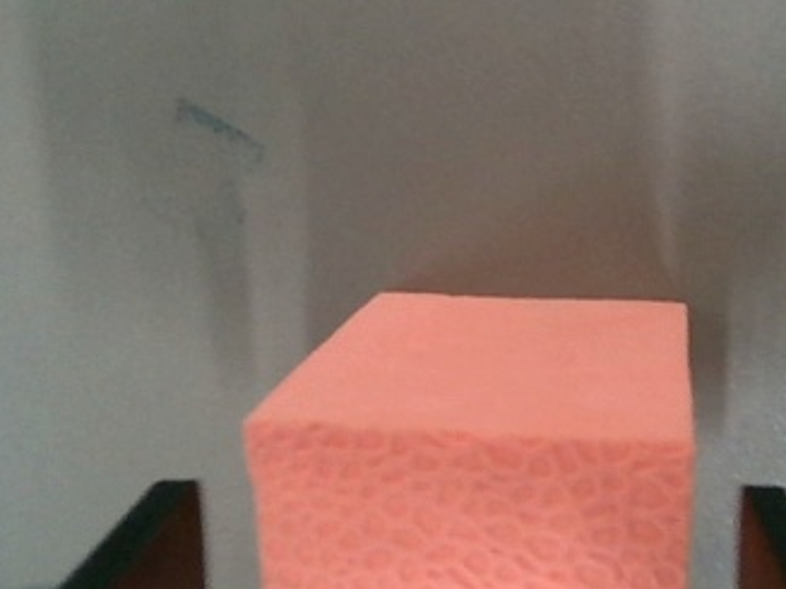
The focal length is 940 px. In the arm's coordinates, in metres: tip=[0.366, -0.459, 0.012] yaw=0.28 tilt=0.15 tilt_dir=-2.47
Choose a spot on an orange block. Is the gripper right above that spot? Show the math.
Orange block: pixel (474, 539)
Spot straight below the gripper: (470, 540)
Gap right in the picture ≈ 0.010 m
Gap up in the picture ≈ 0.024 m
Picture right, in the arm's axes = (cos(yaw), sin(yaw)) = (cos(0.28), sin(0.28)) = (0.961, 0.276)
Picture up, in the arm's axes = (-sin(yaw), cos(yaw)) = (-0.276, 0.961)
Move = gap right · picture right + gap up · picture up = 0.010 · (0.961, 0.276) + 0.024 · (-0.276, 0.961) = (0.003, 0.026) m
New position = tip + move = (0.366, -0.459) + (0.003, 0.026) = (0.369, -0.433) m
Length of the move = √(0.003² + 0.026²) = 0.026 m
Lined up (within 0.02 m)? 0.026 ≥ 0.02, so no
